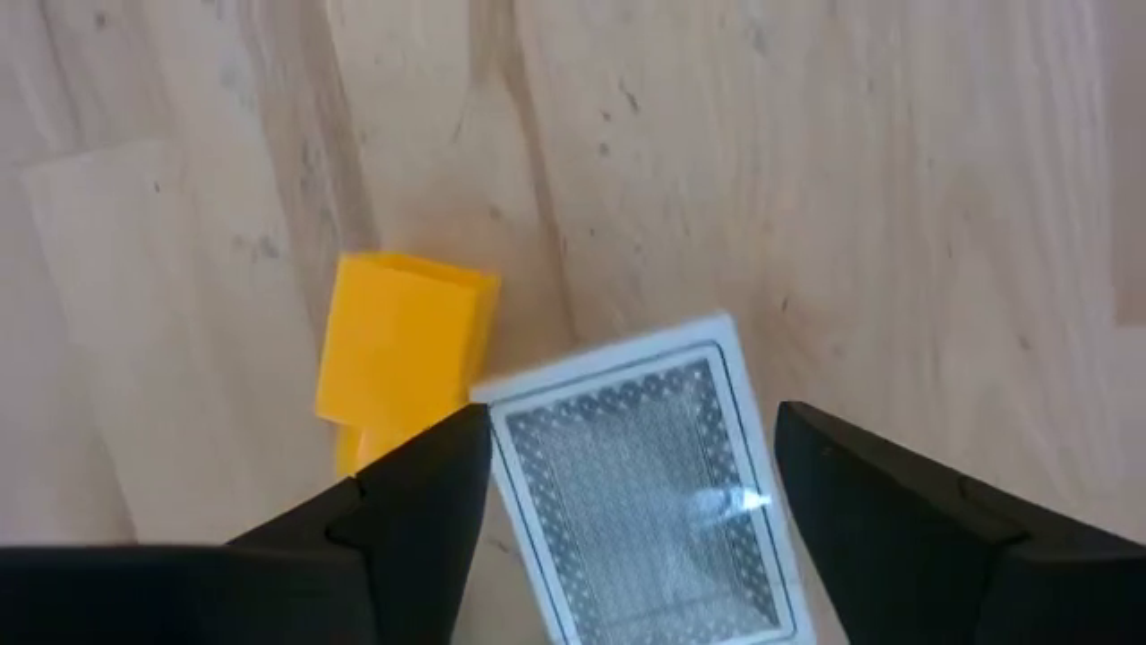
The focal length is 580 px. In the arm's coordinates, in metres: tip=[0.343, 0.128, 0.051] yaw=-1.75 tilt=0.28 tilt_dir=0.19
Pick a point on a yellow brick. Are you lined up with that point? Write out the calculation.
Yellow brick: pixel (403, 350)
Spot straight below the gripper: (633, 391)
Offset right in the picture ~ -0.050 m
Offset up in the picture ~ 0.011 m
Picture right, in the arm's axes = (cos(yaw), sin(yaw)) = (cos(-1.75), sin(-1.75)) = (-0.178, -0.984)
Picture up, in the arm's axes = (-sin(yaw), cos(yaw)) = (0.984, -0.178)
Move = offset right * picture right + offset up * picture up = -0.050 * (-0.178, -0.984) + 0.011 * (0.984, -0.178) = (0.020, 0.047) m
New position = tip + move = (0.343, 0.128) + (0.020, 0.047) = (0.363, 0.175) m
Distance to move = sqrt(0.020**2 + 0.047**2) = 0.051 m
Lined up (within 0.02 m)? 0.051 >= 0.02, so no
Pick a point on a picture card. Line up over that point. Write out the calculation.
Picture card: pixel (647, 484)
Spot straight below the gripper: (633, 391)
Offset right in the picture ~ 0.004 m
Offset up in the picture ~ -0.024 m
Picture right, in the arm's axes = (cos(yaw), sin(yaw)) = (cos(-1.75), sin(-1.75)) = (-0.178, -0.984)
Picture up, in the arm's axes = (-sin(yaw), cos(yaw)) = (0.984, -0.178)
Move = offset right * picture right + offset up * picture up = 0.004 * (-0.178, -0.984) + (-0.024) * (0.984, -0.178) = (-0.024, 0.000) m
New position = tip + move = (0.343, 0.128) + (-0.024, 0.000) = (0.319, 0.128) m
Distance to move = sqrt((-0.024)**2 + 0.000**2) = 0.024 m
Lined up before the move (within 0.02 m)? 0.024 >= 0.02, so no
